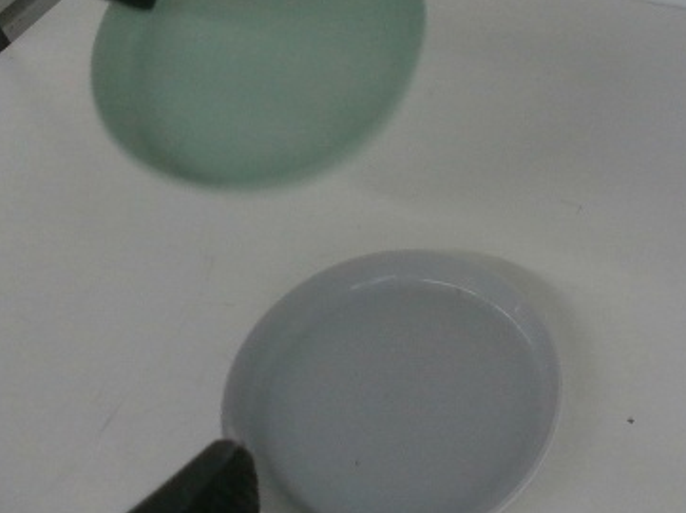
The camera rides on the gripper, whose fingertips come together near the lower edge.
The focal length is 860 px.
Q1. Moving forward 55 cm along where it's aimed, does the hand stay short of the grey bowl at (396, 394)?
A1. No.

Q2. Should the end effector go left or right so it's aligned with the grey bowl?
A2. left

